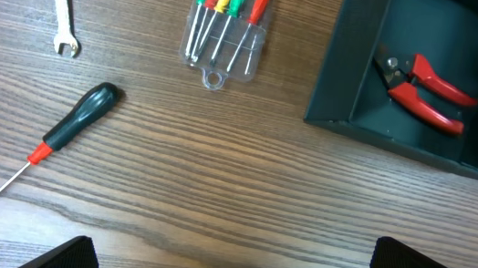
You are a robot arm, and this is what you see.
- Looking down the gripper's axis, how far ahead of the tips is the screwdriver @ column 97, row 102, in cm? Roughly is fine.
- 17 centimetres
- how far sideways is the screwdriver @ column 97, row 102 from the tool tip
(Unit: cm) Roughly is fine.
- left: 12 centimetres
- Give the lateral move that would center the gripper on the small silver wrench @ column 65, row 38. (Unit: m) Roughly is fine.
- left: 0.15 metres
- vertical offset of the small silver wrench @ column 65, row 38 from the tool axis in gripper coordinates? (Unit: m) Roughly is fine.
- up: 0.04 metres
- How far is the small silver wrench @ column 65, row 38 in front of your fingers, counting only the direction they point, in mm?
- 200 millimetres
